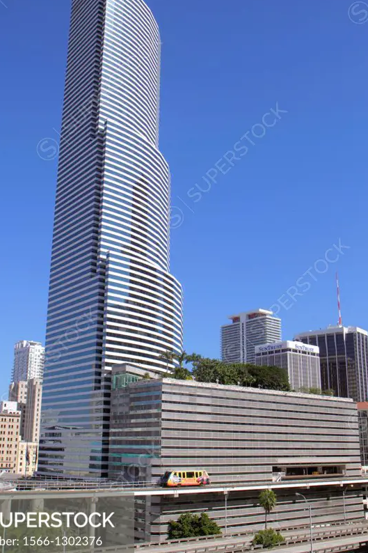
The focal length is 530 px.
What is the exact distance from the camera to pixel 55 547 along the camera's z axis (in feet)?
246

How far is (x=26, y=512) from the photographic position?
74.5m

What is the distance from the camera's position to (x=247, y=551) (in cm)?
7613

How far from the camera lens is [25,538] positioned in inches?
2978

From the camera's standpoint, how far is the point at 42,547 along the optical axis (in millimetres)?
75397
